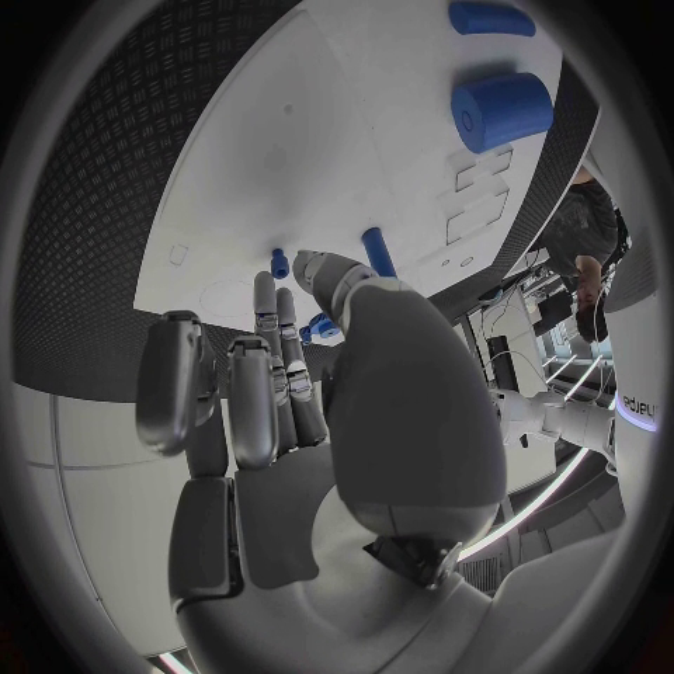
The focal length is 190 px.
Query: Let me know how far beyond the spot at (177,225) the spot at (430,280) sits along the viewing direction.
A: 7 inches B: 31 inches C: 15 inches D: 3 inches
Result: A
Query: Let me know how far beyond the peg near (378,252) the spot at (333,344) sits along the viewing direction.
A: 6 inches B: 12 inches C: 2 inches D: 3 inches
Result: B
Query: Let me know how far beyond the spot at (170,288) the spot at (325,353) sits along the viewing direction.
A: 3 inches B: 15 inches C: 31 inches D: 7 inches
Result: B
